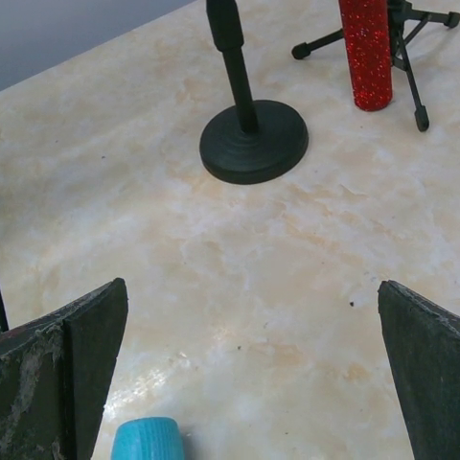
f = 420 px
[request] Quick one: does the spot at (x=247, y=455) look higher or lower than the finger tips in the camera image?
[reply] lower
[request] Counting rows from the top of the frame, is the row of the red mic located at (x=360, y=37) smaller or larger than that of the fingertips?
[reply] smaller
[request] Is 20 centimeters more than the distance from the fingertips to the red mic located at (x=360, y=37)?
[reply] no
